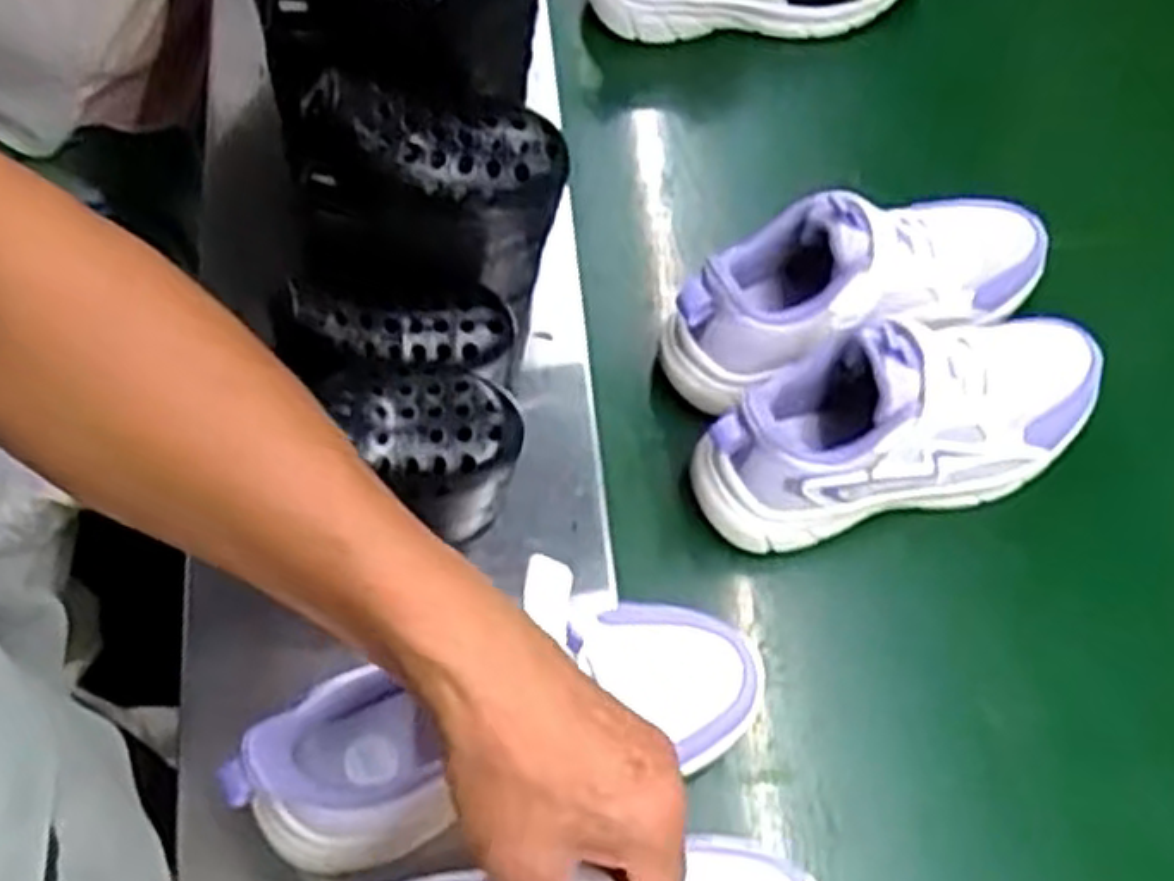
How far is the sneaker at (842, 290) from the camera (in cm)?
66.9
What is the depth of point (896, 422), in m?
0.601
